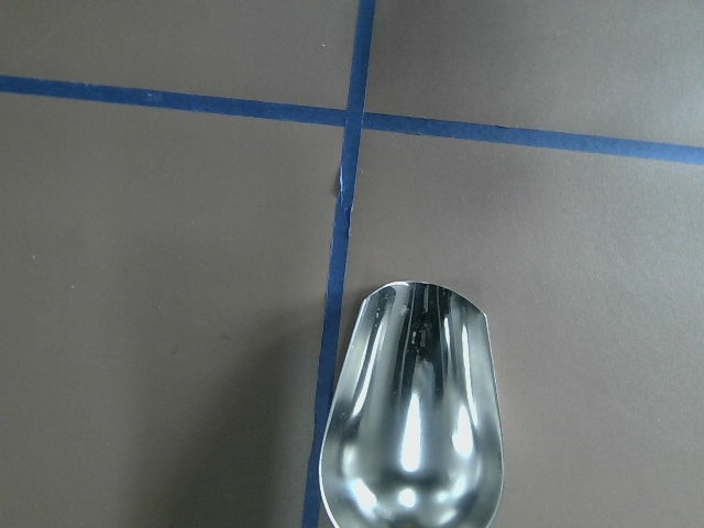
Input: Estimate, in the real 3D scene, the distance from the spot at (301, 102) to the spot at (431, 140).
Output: 0.081 metres.
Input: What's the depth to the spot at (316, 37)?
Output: 0.303 metres.
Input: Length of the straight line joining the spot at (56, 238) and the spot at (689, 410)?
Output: 0.397 metres.
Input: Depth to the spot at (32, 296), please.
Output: 0.307 metres.
